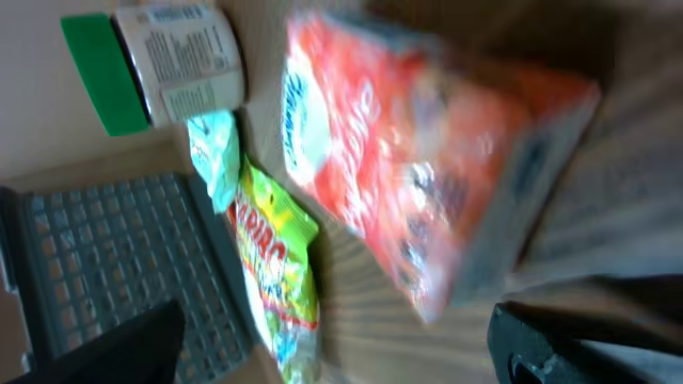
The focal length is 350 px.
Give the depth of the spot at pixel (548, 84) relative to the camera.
6.1 cm.
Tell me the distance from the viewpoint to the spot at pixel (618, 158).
6.1 cm.
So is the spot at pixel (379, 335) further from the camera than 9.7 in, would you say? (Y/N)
N.
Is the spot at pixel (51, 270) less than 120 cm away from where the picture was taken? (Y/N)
Y.
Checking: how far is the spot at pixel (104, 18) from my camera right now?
17.6 cm.
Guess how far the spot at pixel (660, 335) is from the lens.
6.4 cm.
